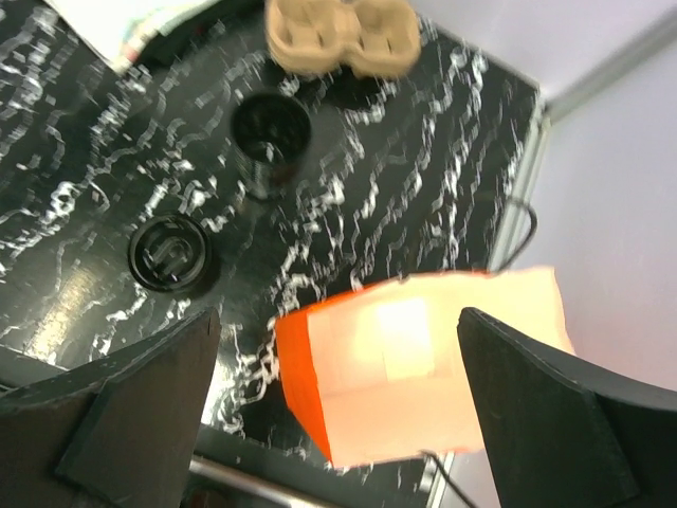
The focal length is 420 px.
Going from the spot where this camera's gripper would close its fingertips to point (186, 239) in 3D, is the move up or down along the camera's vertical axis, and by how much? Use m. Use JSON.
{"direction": "up", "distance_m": 0.040}

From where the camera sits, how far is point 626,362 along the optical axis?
0.40m

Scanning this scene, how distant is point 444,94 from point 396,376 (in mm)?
452

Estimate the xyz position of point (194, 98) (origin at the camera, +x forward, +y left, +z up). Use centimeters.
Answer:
(57.4, 20.7, 22.2)

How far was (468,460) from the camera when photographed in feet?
1.80

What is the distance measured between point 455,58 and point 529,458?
0.73 meters

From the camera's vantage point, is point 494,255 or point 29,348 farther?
point 494,255

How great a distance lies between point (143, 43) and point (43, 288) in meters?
0.34

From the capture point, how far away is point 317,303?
56.2cm

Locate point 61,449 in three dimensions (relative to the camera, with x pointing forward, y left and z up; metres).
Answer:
(0.065, 0.044, -0.030)

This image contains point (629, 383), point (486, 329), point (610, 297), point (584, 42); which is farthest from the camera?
point (584, 42)

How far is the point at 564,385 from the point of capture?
3.05 inches

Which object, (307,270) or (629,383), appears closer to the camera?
(629,383)

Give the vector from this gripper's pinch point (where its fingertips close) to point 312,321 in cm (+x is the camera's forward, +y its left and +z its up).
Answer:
(14.0, 1.9, -2.4)

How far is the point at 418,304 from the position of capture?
1.932 feet

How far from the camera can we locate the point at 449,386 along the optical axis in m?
0.49

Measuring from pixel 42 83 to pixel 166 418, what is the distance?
61.0 cm

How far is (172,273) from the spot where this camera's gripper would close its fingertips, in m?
0.36

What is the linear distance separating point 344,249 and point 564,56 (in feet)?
1.57

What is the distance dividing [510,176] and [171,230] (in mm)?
524

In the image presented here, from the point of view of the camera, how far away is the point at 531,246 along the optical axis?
63.0 cm

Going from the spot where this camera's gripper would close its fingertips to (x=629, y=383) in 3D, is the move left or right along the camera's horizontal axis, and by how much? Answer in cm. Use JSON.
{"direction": "right", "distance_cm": 5.6}

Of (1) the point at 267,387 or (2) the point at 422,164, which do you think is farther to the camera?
(2) the point at 422,164

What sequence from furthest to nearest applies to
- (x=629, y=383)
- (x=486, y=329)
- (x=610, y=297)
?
(x=610, y=297) > (x=486, y=329) > (x=629, y=383)

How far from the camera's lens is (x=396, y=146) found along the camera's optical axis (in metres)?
0.64

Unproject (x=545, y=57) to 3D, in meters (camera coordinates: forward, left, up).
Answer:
(0.676, -0.334, 0.331)

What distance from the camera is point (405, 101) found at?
656mm
